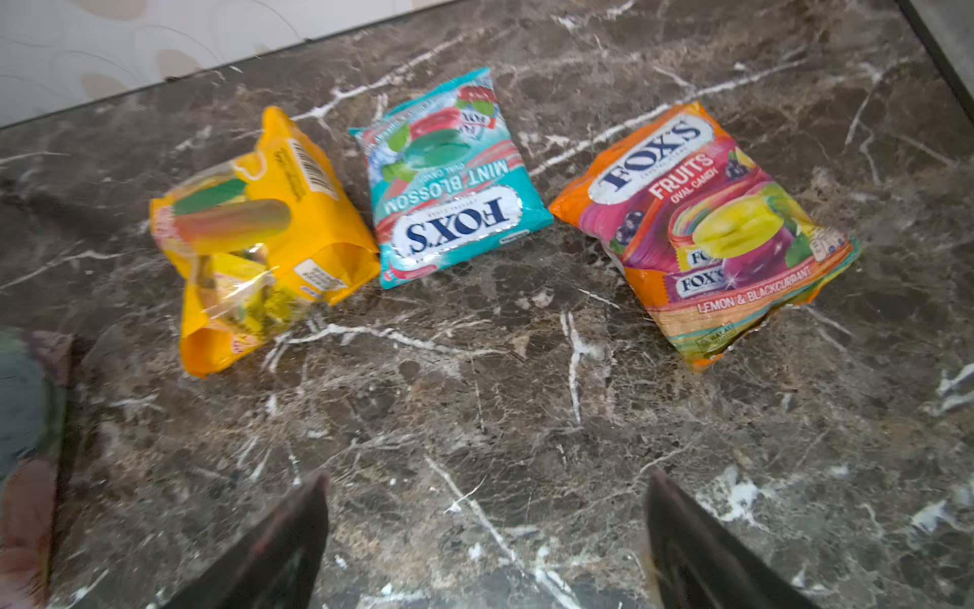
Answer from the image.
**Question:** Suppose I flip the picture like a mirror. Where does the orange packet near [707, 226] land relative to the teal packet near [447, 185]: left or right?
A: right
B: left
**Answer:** B: left

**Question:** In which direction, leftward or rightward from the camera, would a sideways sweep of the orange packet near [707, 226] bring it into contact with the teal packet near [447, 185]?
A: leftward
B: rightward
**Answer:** A: leftward

